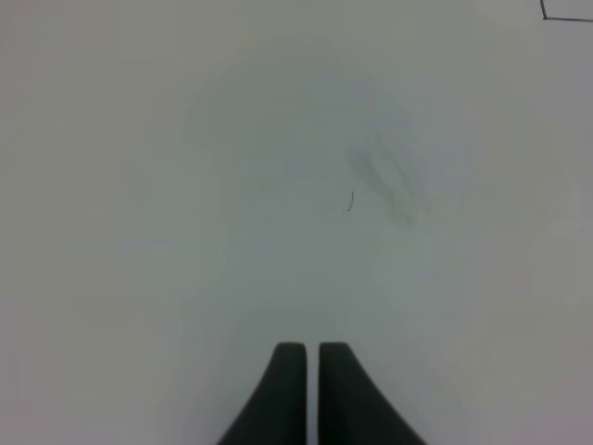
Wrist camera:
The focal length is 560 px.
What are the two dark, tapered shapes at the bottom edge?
The gripper's fingers
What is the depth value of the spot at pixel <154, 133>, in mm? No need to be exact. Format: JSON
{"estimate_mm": 398}
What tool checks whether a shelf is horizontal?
A spirit level
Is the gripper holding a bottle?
No, there is no bottle in the gripper.
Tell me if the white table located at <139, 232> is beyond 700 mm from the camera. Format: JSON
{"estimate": false}
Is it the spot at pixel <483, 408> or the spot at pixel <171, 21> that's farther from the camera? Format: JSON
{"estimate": "spot at pixel <171, 21>"}
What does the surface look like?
It is a plain, pale grey surface with a few faint marks.
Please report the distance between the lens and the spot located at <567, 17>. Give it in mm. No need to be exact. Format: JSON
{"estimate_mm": 455}
